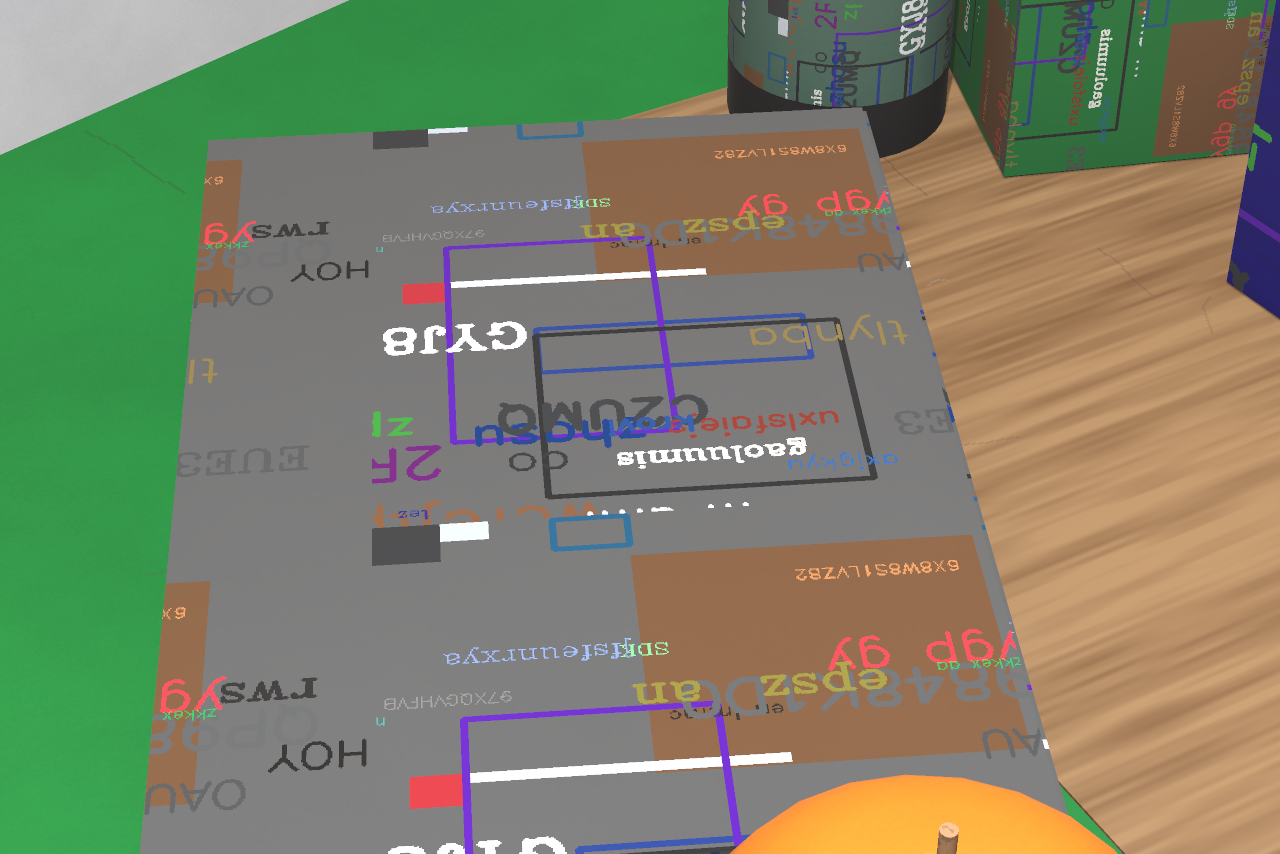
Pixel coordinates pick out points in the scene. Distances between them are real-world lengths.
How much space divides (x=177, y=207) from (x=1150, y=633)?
0.802 feet

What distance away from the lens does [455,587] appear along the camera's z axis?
433 millimetres

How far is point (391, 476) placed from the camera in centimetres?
45.7

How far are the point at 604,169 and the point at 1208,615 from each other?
164 mm

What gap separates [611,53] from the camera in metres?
0.616

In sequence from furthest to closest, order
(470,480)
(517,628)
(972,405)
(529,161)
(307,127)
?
1. (307,127)
2. (529,161)
3. (972,405)
4. (470,480)
5. (517,628)

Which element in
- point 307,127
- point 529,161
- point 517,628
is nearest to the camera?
point 517,628

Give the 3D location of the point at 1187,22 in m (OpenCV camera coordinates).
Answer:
(0.122, -0.090, 0.551)

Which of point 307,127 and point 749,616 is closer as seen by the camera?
point 749,616

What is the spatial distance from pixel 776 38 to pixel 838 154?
0.038 m

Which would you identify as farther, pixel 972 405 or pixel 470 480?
pixel 972 405

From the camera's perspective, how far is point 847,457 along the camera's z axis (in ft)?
1.509

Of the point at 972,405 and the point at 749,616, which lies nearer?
the point at 749,616

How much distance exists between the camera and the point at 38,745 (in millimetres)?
435

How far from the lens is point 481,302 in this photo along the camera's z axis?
1.635ft

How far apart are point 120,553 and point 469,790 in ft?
0.365

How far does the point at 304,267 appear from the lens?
1.667 ft

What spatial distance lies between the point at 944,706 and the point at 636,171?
0.169 meters

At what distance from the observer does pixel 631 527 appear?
0.445 m

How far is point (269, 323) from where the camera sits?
49.3cm

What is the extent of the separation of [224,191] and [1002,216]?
0.569ft

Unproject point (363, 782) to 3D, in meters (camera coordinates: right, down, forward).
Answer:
(-0.044, 0.057, 0.398)

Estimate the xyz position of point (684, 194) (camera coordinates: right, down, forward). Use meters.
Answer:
(0.009, -0.050, 0.528)
